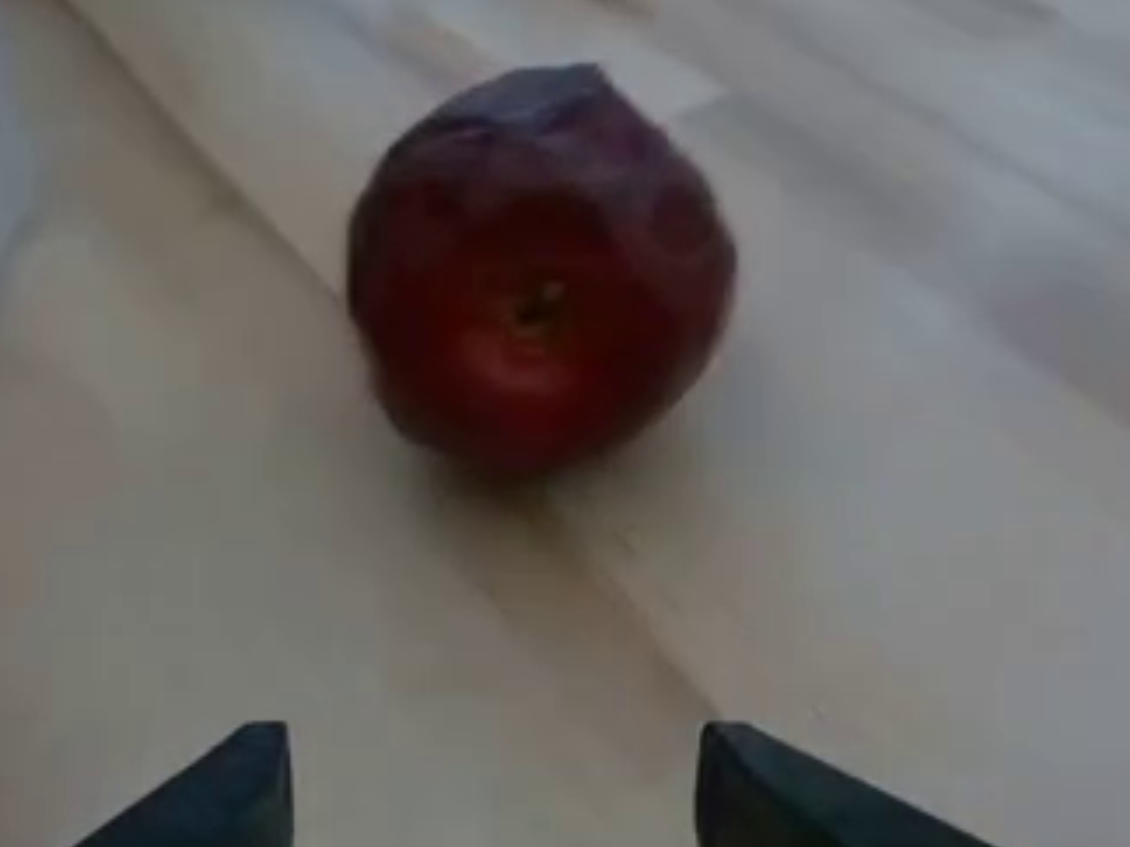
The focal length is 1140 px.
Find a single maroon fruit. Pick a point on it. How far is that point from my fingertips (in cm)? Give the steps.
Where the fingertips would meet: pixel (508, 769), depth ~ 10.9 cm
Single maroon fruit: pixel (537, 260), depth ~ 19.5 cm
Forward = object depth - fingertip depth = 19.5 - 10.9 = 8.6 cm
Right of the fingertips ~ 1.3 cm
Down from the fingertips ~ -7.3 cm
Total distance = sqrt(forward**2 + right**2 + down**2) = sqrt(8.6**2 + 1.3**2 + (-7.3)**2) = 11.4 cm
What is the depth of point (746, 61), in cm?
33.2
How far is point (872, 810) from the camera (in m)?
0.084
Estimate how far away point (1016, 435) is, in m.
0.231
